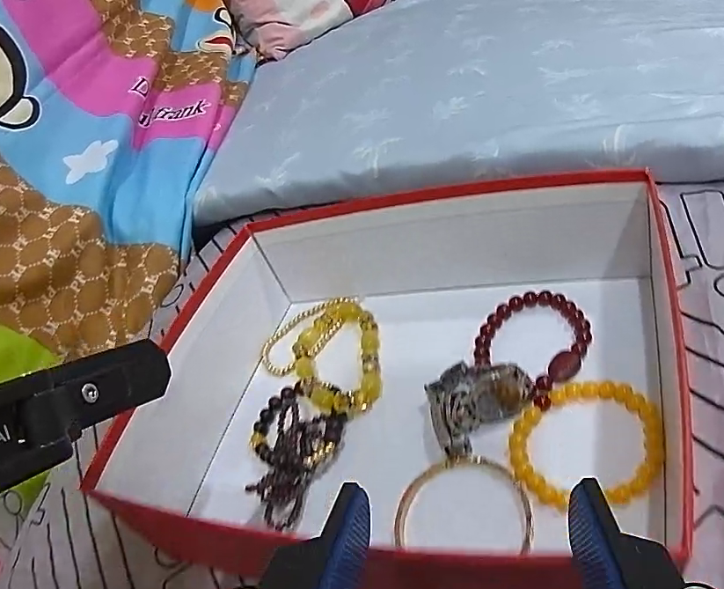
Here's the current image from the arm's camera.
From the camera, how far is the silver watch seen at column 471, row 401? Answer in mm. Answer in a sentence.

The silver watch seen at column 471, row 401 appears at a camera distance of 225 millimeters.

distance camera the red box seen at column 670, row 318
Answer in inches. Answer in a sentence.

From the lens, the red box seen at column 670, row 318 is about 6.3 inches away.

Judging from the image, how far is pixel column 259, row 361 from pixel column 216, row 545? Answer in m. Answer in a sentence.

The actual distance between pixel column 259, row 361 and pixel column 216, row 545 is close to 0.149 meters.

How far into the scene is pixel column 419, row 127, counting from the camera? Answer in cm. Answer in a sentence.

Measured from the camera, pixel column 419, row 127 is 41.2 centimeters away.

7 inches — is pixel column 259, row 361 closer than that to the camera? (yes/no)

No.

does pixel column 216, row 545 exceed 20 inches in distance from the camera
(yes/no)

No.

